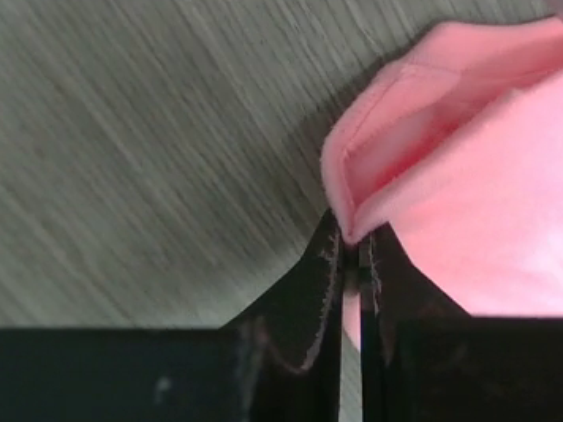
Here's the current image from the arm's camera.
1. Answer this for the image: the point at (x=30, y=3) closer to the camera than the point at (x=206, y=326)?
Yes
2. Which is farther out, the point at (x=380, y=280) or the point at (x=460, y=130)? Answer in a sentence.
My answer is the point at (x=460, y=130).
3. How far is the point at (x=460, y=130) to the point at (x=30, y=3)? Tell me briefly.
About 10.8 centimetres, straight-line.
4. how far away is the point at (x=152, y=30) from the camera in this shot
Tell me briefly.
14.0 centimetres.
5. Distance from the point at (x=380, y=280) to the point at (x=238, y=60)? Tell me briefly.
About 7.1 centimetres.
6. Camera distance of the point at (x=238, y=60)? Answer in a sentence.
The depth is 14.8 centimetres.
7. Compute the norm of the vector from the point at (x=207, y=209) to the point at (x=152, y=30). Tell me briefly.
approx 4.3 centimetres
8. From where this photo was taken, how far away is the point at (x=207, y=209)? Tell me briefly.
15.4 centimetres, roughly.
